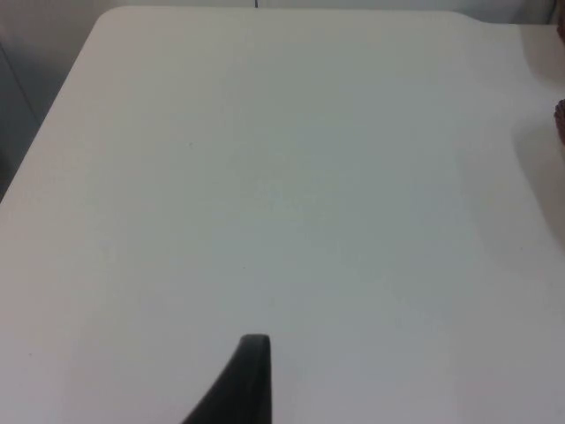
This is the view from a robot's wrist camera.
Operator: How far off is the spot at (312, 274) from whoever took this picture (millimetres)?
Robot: 468 mm.
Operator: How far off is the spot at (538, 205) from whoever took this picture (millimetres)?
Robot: 514 mm.
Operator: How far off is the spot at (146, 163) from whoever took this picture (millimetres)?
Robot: 557 mm.
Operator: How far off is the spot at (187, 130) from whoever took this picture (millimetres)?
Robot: 589 mm.
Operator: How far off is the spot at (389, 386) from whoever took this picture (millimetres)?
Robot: 403 mm.
